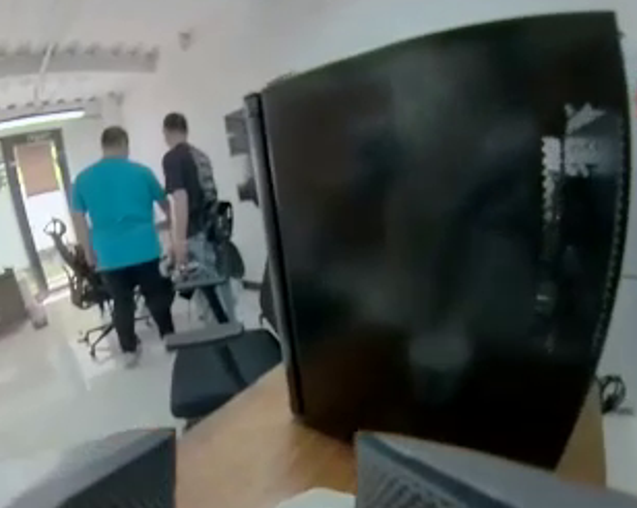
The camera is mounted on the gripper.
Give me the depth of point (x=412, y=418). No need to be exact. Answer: Point (x=412, y=418) is at a depth of 340 mm.
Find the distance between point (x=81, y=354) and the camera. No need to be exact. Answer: The camera sees point (x=81, y=354) at a depth of 2210 mm.
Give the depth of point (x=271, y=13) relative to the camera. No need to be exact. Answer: Seen from the camera, point (x=271, y=13) lies at a depth of 2111 mm.
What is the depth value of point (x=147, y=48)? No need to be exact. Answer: Point (x=147, y=48) sits 2762 mm from the camera.
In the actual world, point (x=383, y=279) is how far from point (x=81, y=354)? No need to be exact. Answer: From point (x=383, y=279) to point (x=81, y=354) it is 3019 mm.
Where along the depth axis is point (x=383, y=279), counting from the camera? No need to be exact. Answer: From the viewpoint of this photo, point (x=383, y=279) is 319 mm away.
